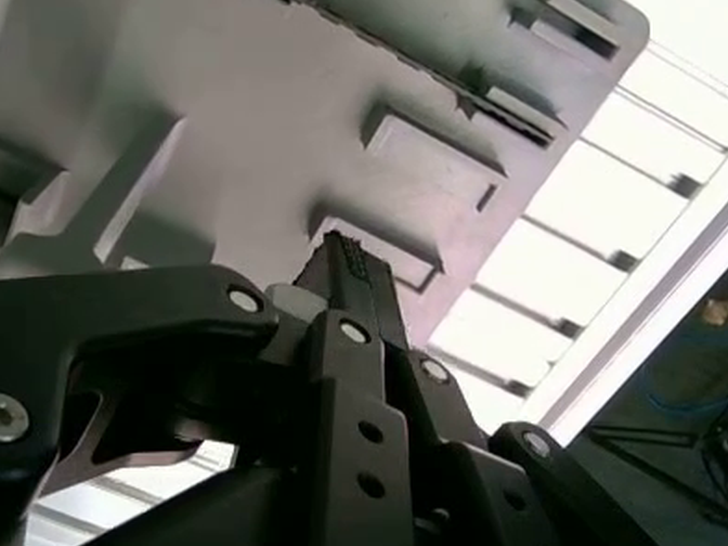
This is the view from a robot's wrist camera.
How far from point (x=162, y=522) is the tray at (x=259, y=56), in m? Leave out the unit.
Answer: 0.236
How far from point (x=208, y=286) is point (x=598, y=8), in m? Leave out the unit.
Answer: 0.222
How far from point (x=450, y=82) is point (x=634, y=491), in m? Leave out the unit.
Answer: 1.428
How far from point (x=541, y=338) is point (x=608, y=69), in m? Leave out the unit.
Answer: 0.126
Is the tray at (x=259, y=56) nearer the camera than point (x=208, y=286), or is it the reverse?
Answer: point (x=208, y=286)
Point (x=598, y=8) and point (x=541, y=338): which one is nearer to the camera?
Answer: point (x=598, y=8)
